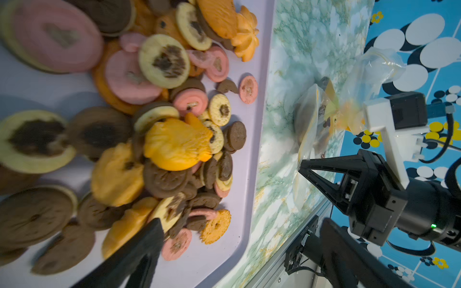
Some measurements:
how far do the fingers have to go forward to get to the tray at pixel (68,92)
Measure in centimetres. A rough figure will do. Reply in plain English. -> Counting only the direction the gripper points, the tray at pixel (68,92) is ahead of the jaw tips by 3 centimetres.
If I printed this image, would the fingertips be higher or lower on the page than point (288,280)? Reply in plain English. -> The fingertips are higher in the image.
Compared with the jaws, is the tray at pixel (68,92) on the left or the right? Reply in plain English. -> Measured against the claw, the tray at pixel (68,92) lies left.
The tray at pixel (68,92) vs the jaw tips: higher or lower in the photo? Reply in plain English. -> In the photo, the tray at pixel (68,92) appears higher than the jaw tips.
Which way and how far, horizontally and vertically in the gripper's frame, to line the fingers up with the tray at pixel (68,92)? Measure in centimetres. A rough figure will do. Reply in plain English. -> The sideways and vertical offset from the gripper's axis to the tray at pixel (68,92) is 10 centimetres left and 7 centimetres up.
